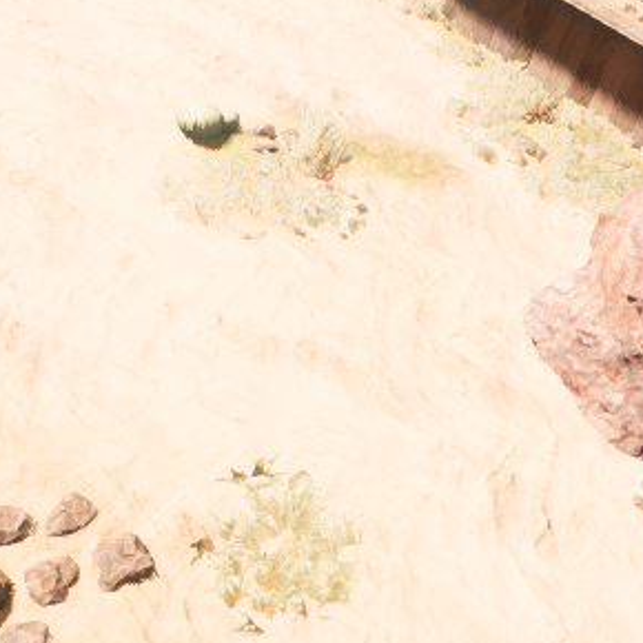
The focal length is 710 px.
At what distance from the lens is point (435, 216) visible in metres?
5.15

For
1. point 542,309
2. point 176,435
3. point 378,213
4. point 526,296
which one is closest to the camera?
point 176,435

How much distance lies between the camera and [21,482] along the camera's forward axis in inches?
118

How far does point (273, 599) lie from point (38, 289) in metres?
2.06

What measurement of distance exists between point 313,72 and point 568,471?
4.49 m

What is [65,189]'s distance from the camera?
454cm

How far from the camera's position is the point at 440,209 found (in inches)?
206

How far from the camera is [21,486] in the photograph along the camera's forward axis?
9.79ft

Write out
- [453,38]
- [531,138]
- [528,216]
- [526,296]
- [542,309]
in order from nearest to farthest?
[542,309], [526,296], [528,216], [531,138], [453,38]

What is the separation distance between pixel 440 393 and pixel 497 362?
51cm

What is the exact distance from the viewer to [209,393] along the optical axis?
11.5ft

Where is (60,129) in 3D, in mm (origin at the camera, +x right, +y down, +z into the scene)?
(-1585, -1189, 5010)

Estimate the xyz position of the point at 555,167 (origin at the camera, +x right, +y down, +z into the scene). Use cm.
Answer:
(203, -132, 595)

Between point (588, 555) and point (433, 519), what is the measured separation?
0.76 meters

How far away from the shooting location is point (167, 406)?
11.1ft

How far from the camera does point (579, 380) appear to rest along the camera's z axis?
12.7 ft

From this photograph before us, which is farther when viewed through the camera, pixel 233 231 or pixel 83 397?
pixel 233 231

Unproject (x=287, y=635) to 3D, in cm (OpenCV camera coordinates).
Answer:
(-11, 118, 264)

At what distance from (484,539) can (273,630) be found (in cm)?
102

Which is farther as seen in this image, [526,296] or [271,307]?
[526,296]

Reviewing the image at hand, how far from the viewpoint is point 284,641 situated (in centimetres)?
262

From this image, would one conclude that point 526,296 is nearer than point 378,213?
Yes

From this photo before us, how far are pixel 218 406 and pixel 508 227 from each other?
9.28 ft
